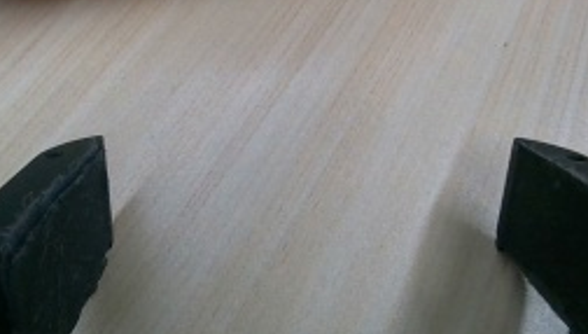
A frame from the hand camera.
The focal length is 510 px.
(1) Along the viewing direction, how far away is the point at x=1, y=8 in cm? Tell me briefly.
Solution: Depth: 12.5 centimeters.
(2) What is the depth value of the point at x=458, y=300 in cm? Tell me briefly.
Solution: Close to 10.3 centimeters.
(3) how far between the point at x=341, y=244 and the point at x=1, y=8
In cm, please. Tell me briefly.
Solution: Just about 10.5 centimeters.
